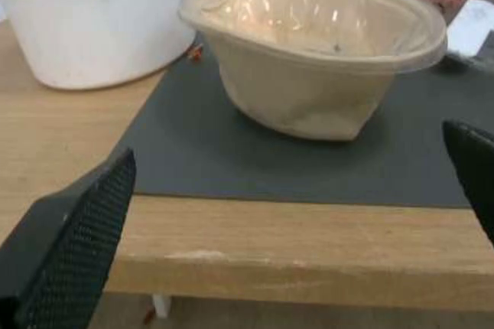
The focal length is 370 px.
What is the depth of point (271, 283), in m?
0.20
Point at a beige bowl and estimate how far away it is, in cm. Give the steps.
Location: (326, 71)
Edge pixels: (212, 49), (435, 62)
Size in pixels = sqrt((435 - 212)**2 + (62 - 49)**2) = 223 px
True size ~ 14.4 cm
Distance = focal length * true size / size in pixels = 370 * 14.4 / 223 = 23.9 cm
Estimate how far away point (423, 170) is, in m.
0.24
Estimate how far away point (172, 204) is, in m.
0.24
